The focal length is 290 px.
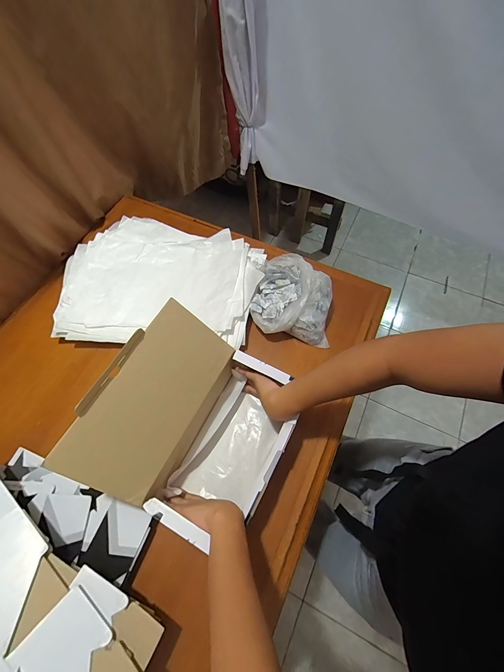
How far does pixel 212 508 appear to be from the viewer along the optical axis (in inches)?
15.55

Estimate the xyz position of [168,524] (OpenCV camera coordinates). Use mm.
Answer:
(-117, 264, 400)

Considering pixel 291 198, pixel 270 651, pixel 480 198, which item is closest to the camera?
pixel 270 651

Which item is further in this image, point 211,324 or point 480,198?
point 480,198

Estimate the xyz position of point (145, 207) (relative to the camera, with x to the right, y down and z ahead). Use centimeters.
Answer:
(-29.7, -36.0, 79.7)

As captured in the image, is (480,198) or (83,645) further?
(480,198)

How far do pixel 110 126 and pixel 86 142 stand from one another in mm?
70

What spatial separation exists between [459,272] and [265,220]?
105.1 centimetres

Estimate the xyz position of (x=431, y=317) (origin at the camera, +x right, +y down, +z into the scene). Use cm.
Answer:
(89.3, -9.0, 141.9)

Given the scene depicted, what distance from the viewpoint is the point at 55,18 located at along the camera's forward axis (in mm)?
492

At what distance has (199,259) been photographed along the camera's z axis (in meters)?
0.68

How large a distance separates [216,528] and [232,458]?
158mm

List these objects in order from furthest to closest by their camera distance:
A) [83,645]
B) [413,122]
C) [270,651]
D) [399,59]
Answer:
[413,122] → [399,59] → [83,645] → [270,651]

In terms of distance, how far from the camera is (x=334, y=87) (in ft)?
2.32

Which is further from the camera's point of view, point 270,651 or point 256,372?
point 256,372

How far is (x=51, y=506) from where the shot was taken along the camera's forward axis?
466mm

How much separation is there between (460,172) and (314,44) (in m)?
0.46

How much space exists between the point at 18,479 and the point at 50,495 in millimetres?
69

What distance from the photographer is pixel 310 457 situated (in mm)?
519

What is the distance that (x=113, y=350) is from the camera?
0.61m

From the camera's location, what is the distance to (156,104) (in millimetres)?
677

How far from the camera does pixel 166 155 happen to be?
0.80 meters

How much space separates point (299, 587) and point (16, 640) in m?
0.96
